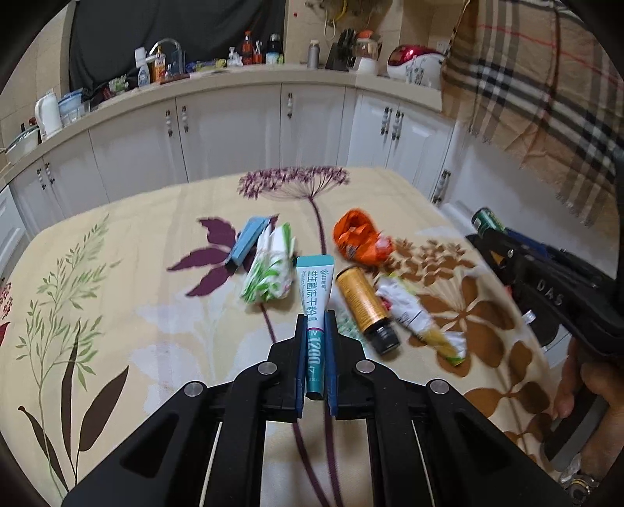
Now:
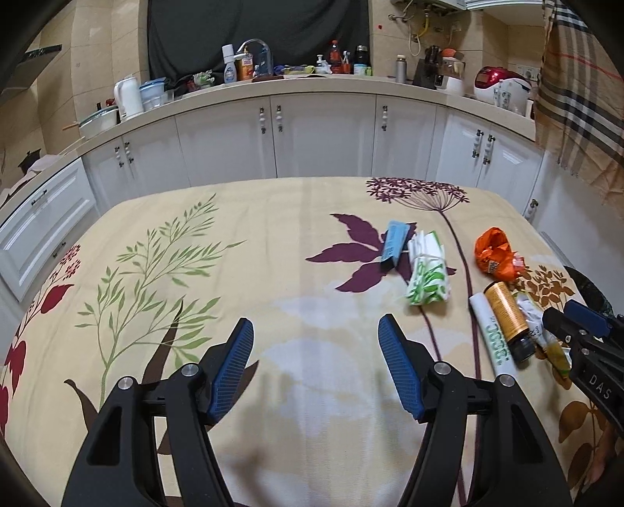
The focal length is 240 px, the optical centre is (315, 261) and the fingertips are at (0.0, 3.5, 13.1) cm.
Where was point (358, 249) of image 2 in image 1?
[212, 252]
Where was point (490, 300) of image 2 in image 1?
[341, 288]
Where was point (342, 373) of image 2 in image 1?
[187, 372]
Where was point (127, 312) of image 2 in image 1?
[46, 339]
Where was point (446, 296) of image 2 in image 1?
[280, 293]
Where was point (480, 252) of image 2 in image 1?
[337, 238]
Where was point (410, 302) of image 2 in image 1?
[246, 301]
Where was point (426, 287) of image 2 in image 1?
[258, 285]
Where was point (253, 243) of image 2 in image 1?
[129, 260]
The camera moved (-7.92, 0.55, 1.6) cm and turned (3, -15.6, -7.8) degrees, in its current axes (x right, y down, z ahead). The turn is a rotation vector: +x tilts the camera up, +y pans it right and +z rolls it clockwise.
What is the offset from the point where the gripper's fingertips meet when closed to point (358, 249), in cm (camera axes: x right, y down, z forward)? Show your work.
Same point in image 1: (212, 252)
Lens distortion: too large to triangulate
Estimated depth ≈ 22.8 cm
Right of the camera = (x - centre x) · depth / focal length = (358 - 315) · 22.8 / 240 = 4.1 cm
Down from the camera = (y - centre y) · depth / focal length = (249 - 261) · 22.8 / 240 = -1.1 cm
From the fingertips = (right, down, depth) - fingertips = (4.1, -1.1, 22.8) - (0.0, 3.5, 13.1) = (4.1, -4.6, 9.7) cm
Between the fingers? no
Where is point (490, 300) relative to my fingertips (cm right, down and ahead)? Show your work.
Same point in image 1: (341, 288)
Lens distortion: too large to triangulate
Estimated depth ≈ 15.8 cm
Right of the camera ≈ 14.6 cm
Down from the camera ≈ 3.2 cm
From the fingertips = (right, down, depth) - fingertips = (14.6, 3.2, 15.8) - (0.0, 3.5, 13.1) = (14.6, -0.3, 2.7) cm
Between the fingers? no
